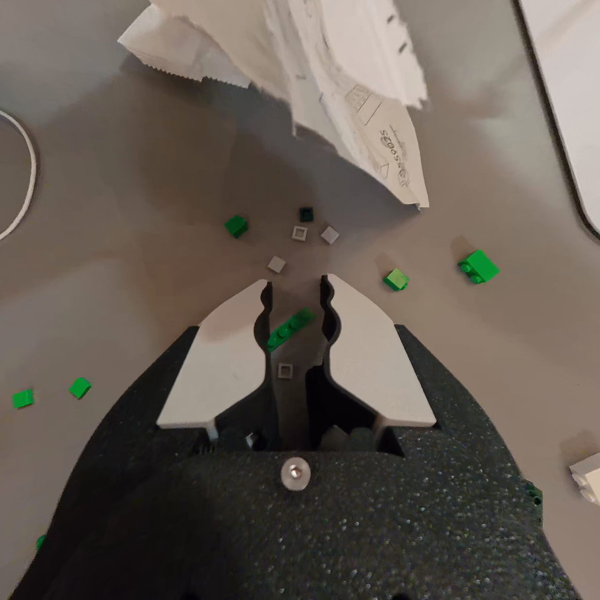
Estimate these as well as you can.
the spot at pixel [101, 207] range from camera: 15.5 cm
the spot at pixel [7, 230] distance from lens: 15.2 cm
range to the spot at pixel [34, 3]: 17.4 cm
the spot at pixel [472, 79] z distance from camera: 15.9 cm
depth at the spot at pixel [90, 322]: 14.6 cm
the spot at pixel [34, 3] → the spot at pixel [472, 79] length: 30.0 cm
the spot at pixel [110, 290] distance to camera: 14.8 cm
